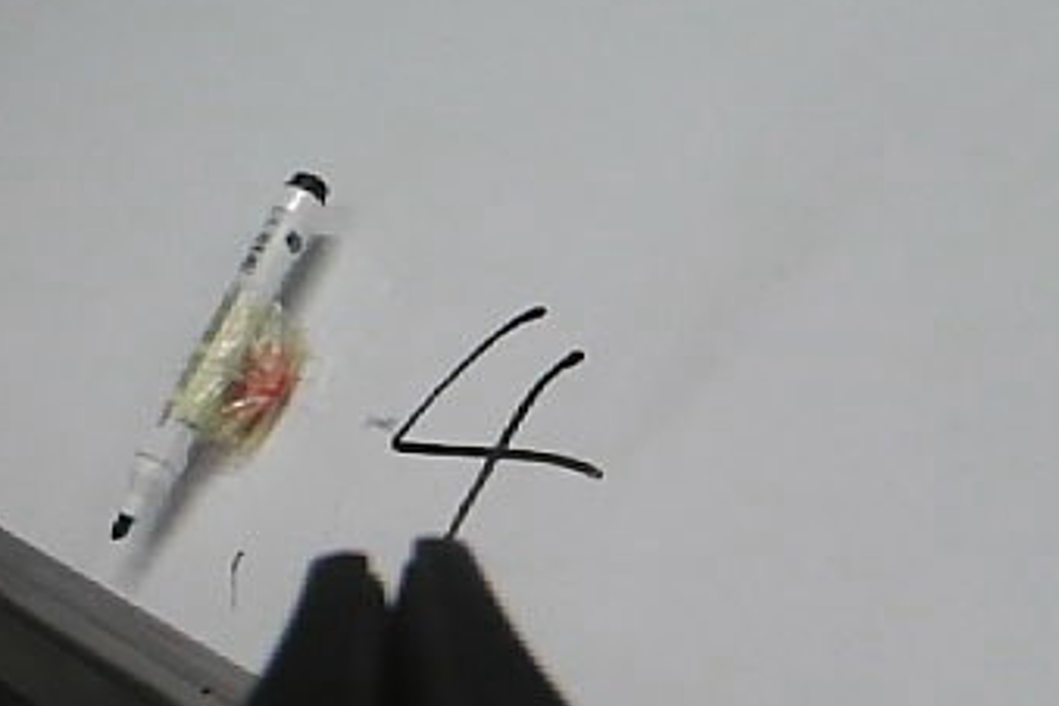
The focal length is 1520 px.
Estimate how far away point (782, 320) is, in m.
0.40
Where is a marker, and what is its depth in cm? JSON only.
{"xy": [282, 235], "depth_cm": 48.1}
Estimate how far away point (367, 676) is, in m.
0.09
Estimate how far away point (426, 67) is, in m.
0.53
